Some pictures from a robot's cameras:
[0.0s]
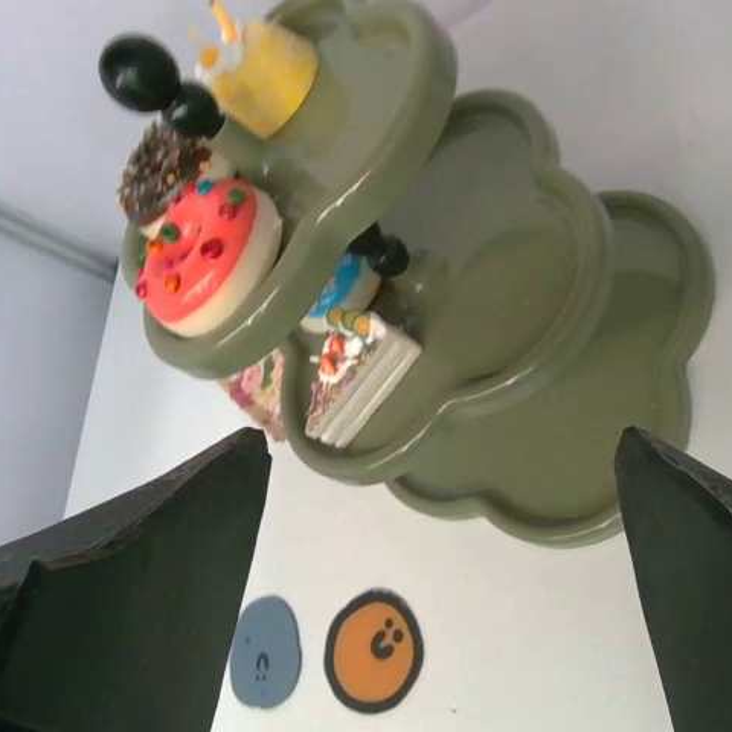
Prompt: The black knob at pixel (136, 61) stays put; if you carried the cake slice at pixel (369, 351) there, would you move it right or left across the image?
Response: Left.

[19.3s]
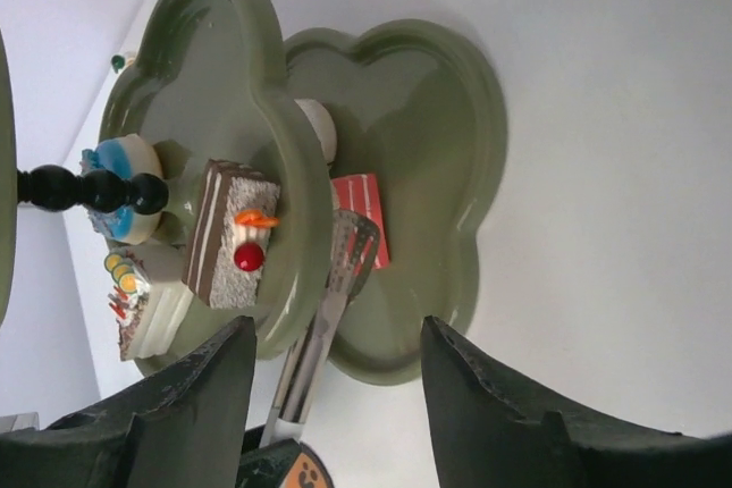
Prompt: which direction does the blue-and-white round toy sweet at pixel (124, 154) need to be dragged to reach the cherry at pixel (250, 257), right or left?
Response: Right.

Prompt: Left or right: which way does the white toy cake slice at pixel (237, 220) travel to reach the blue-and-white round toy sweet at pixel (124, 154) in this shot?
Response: Left.

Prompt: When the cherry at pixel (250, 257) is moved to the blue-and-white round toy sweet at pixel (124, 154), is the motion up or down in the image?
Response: Up.

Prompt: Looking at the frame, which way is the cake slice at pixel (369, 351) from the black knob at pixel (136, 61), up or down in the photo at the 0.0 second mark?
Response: Down.

